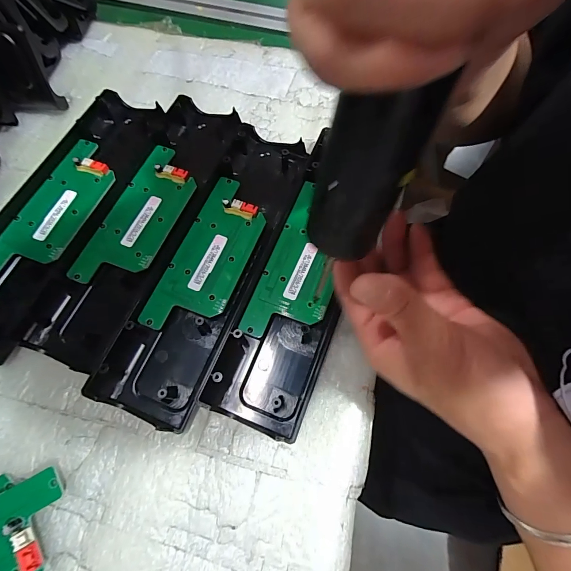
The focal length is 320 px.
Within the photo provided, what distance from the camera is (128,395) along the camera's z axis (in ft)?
0.708

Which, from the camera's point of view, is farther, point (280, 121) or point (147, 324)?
point (280, 121)

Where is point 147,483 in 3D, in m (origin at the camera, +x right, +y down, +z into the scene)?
(-0.087, 0.125, 0.203)

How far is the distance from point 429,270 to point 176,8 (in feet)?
1.458

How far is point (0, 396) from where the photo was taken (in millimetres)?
223

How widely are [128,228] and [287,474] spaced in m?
0.216

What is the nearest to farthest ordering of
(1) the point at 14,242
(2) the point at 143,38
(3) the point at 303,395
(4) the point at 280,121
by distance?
(3) the point at 303,395, (1) the point at 14,242, (4) the point at 280,121, (2) the point at 143,38

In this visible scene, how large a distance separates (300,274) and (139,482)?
173mm

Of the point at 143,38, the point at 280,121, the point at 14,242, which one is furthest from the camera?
the point at 143,38

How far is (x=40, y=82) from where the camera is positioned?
0.294m

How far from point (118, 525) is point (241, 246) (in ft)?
0.646

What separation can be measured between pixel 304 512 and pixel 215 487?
57mm

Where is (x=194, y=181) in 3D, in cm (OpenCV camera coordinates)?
(-7.9, -9.0, 27.8)

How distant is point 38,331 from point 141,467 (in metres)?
0.121

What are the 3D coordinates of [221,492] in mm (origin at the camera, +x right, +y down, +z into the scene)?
(-40, 130, 202)

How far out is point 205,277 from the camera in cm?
24.4

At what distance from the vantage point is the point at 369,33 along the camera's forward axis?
7.6cm

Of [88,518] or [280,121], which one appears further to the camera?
[280,121]

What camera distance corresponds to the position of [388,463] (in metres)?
0.310

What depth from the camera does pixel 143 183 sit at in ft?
0.901

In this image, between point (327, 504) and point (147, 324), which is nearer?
point (327, 504)

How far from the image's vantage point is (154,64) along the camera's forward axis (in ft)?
1.125

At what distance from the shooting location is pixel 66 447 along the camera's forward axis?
210mm
